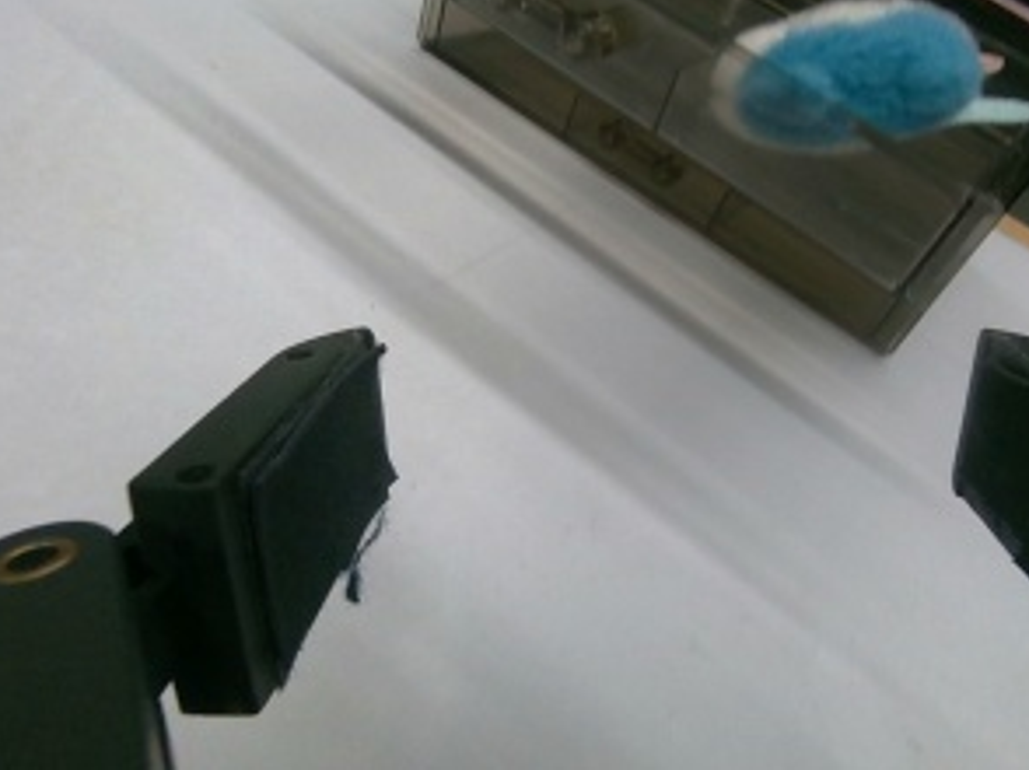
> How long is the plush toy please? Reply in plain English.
I'd put the plush toy at 2.4 inches.
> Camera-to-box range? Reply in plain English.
That's 7.2 inches.
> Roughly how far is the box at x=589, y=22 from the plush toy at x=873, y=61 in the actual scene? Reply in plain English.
Roughly 2.6 inches.
